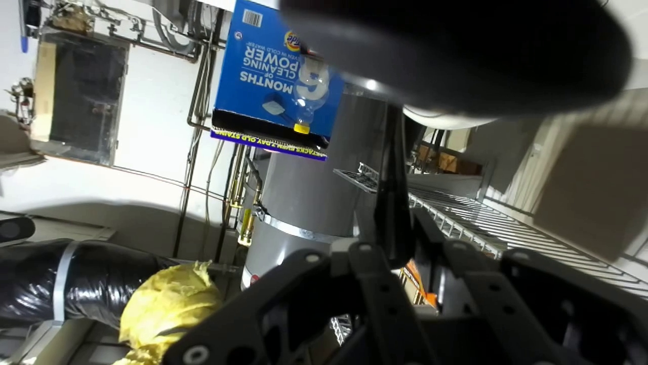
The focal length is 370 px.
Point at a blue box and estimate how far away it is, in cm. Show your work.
Location: (280, 86)
Endpoints: (222, 67), (341, 93)
Size in pixels = sqrt((341 - 222)^2 + (93 - 67)^2) = 122 px
True size: about 29.0 cm
Depth = focal length * true size / size in pixels = 370 * 29.0 / 122 = 88.0 cm
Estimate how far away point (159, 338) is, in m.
1.584
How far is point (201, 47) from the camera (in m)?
2.288
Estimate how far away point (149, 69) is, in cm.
227.2
